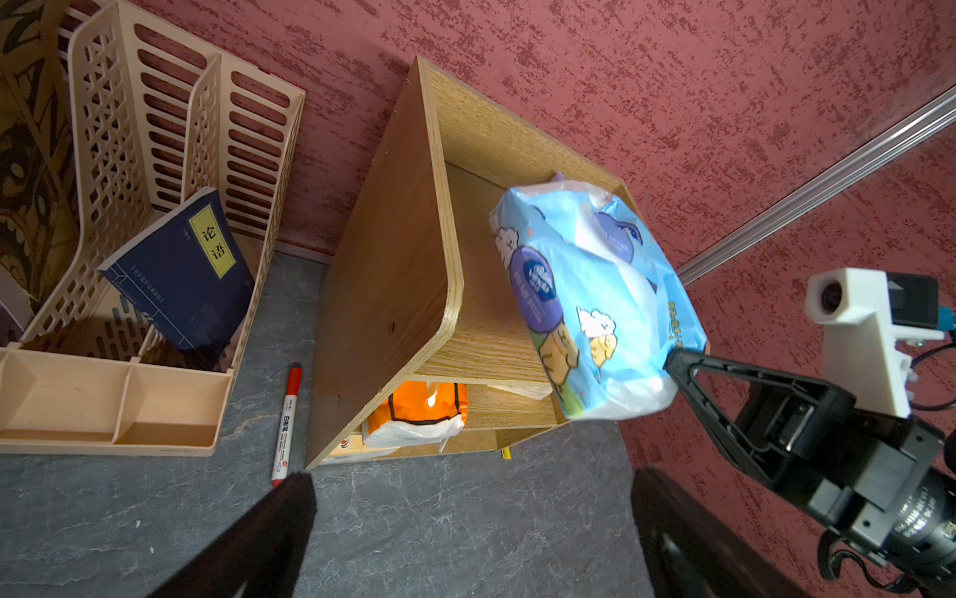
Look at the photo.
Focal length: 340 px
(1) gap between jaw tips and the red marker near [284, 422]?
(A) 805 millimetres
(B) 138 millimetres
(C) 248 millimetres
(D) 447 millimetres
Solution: D
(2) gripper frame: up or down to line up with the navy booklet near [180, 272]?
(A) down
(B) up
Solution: A
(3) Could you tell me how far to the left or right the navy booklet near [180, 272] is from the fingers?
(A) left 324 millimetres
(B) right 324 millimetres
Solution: A
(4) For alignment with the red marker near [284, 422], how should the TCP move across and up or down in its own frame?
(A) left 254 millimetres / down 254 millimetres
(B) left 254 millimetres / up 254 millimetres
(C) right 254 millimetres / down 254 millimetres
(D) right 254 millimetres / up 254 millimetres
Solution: A
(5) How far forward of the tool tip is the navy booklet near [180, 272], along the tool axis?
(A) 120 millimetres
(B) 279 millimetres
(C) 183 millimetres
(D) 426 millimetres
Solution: B
